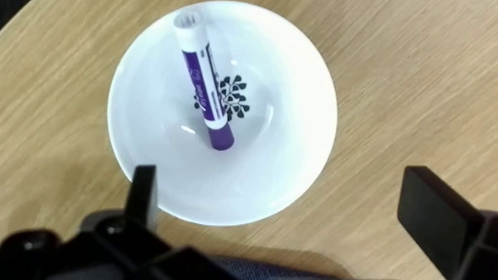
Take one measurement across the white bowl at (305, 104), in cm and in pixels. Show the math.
Actual size ≈ 14.7 cm
Opposite edges: (138, 36), (308, 189)
Size in pixels = √((308 - 138)² + (189 - 36)²) = 229 px
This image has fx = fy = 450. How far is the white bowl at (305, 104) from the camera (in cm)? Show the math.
Depth = focal length · actual size / size in pixels = 450 · 14.7 / 229 = 28.9 cm
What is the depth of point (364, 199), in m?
0.370
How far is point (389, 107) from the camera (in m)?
0.347
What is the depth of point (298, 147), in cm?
31.0
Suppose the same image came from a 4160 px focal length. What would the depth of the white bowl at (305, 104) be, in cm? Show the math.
Depth = focal length · actual size / size in pixels = 4160 · 14.7 / 229 = 267.0 cm
